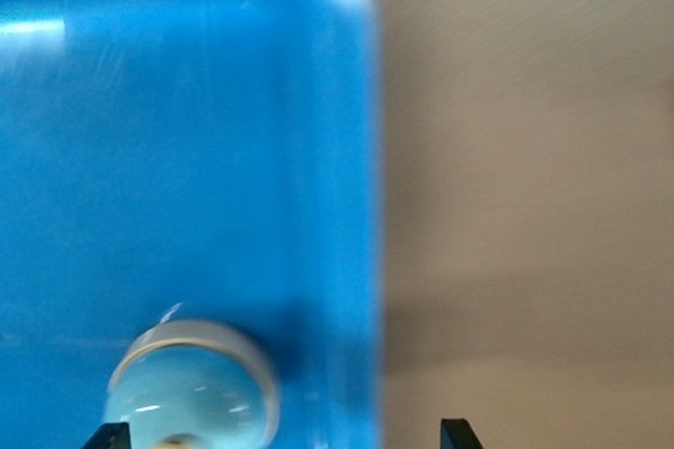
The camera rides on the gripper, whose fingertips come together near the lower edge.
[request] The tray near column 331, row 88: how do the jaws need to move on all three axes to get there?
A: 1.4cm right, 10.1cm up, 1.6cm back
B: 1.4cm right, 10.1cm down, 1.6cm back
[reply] A
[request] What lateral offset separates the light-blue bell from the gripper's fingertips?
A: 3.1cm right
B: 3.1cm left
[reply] B
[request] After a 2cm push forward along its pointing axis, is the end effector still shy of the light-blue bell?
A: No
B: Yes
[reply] A
